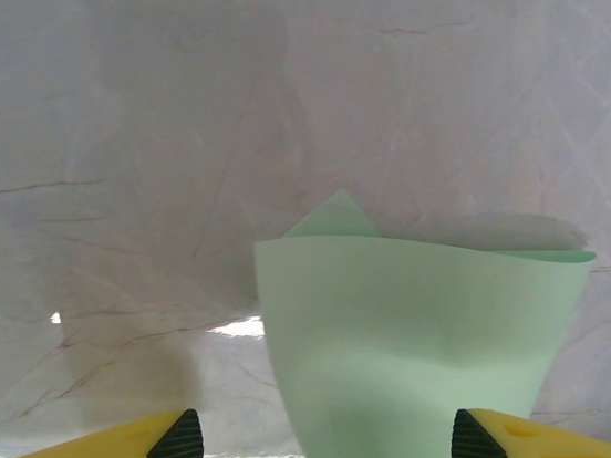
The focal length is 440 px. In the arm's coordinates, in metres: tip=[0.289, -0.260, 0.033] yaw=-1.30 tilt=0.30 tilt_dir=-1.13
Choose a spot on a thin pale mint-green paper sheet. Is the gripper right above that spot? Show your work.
Thin pale mint-green paper sheet: at (393, 334)
Going straight down, the gripper lands at: (308, 391)
Error right in the image ~ 0.021 m
Error up in the image ~ 0.013 m
Image right, in the arm's axes = (cos(yaw), sin(yaw)) = (cos(-1.30), sin(-1.30)) = (0.267, -0.964)
Image up, in the arm's axes = (-sin(yaw), cos(yaw)) = (0.964, 0.267)
Move = error right * image right + error up * image up = 0.021 * (0.267, -0.964) + 0.013 * (0.964, 0.267) = (0.018, -0.017) m
Target = tip + move = (0.289, -0.260) + (0.018, -0.017) = (0.307, -0.277) m
Distance to move = sqrt(0.018**2 + (-0.017)**2) = 0.025 m
Lined up (within 0.02 m)? 0.025 >= 0.02, so no
